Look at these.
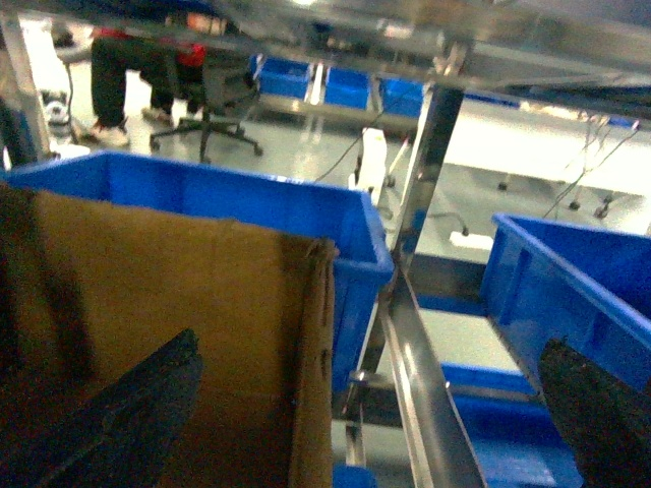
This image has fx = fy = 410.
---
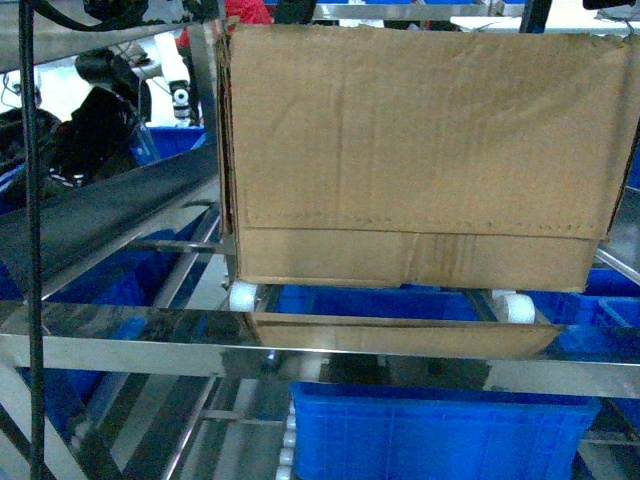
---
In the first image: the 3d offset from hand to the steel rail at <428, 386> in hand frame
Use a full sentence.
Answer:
To bring the fingertips to the steel rail at <428, 386>, the gripper must move 3.9 in right, 12.1 in down and 10.2 in forward.
